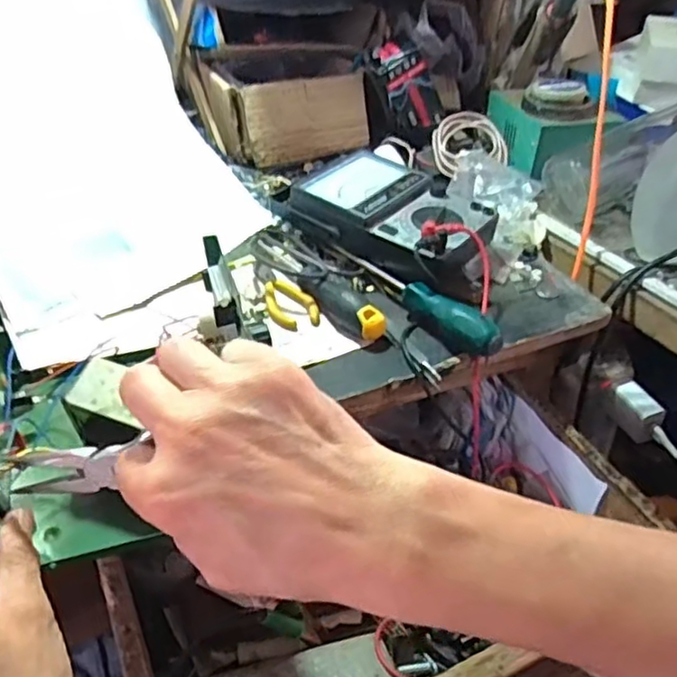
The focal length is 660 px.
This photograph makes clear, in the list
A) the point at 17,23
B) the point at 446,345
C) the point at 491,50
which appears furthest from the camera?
the point at 491,50

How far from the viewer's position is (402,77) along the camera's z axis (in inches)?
27.27

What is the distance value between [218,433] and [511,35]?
0.716m

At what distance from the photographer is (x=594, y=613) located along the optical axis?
0.814 ft

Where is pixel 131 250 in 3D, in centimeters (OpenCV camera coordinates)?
(-18.8, -8.0, 60.0)

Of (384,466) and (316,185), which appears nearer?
(384,466)

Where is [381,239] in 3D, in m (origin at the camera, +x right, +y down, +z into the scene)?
(0.036, -0.084, 0.559)

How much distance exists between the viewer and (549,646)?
25.1 cm

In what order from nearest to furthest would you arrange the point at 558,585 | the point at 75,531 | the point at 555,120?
the point at 558,585, the point at 75,531, the point at 555,120

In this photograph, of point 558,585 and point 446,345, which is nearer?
point 558,585

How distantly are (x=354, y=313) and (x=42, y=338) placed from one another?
0.797ft

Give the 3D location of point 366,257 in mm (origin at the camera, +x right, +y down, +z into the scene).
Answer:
(24, -71, 583)

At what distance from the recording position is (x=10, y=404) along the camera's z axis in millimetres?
425

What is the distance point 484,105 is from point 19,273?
1.826ft

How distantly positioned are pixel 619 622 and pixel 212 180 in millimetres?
530

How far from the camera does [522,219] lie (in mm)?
664

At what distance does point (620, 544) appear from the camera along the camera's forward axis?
26.2 centimetres

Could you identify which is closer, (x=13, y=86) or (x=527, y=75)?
(x=13, y=86)

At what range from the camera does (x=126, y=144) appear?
646 millimetres

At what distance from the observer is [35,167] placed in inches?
23.84

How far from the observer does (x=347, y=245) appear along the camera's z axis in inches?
23.34

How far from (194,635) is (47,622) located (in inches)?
8.23

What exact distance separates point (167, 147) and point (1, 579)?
45.5cm
